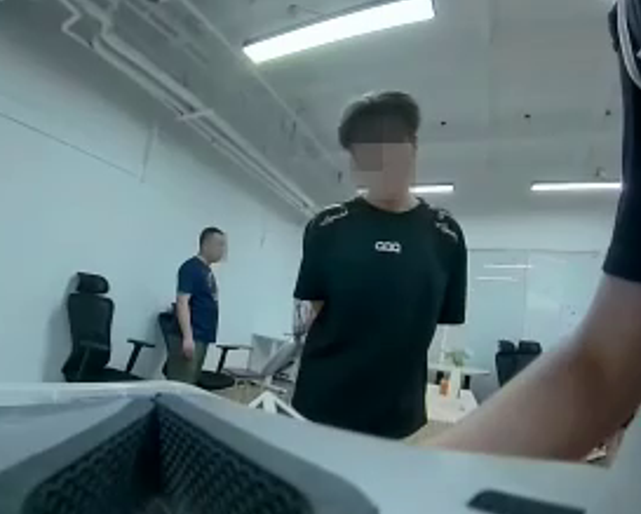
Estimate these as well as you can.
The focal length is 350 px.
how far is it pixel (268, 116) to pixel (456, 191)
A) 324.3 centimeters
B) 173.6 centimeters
A

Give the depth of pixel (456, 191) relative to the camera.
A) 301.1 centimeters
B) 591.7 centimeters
B

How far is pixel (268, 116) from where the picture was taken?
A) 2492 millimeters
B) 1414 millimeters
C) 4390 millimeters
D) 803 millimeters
C

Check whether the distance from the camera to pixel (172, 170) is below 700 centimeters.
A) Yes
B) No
A

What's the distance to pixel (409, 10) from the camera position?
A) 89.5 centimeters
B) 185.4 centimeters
B

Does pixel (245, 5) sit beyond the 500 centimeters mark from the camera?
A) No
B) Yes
A

